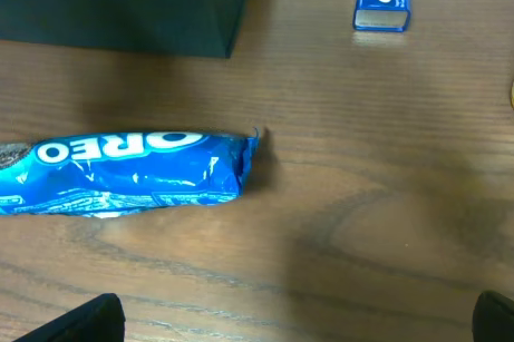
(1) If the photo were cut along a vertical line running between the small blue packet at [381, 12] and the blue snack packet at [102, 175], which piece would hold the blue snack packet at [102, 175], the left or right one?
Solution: left
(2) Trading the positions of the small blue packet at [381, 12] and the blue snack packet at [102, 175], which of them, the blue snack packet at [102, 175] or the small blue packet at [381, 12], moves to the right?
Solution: the blue snack packet
